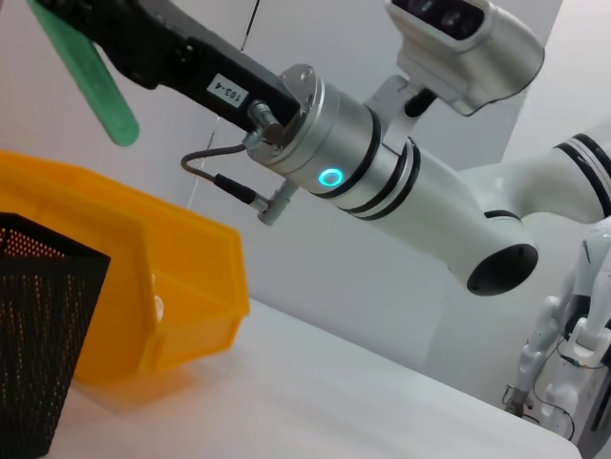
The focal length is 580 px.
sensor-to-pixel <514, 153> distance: 2.42 meters
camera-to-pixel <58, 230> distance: 0.41 meters
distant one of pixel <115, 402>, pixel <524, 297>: Pixel <524, 297>
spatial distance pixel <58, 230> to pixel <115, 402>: 0.12 meters
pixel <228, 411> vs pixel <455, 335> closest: Pixel <228, 411>
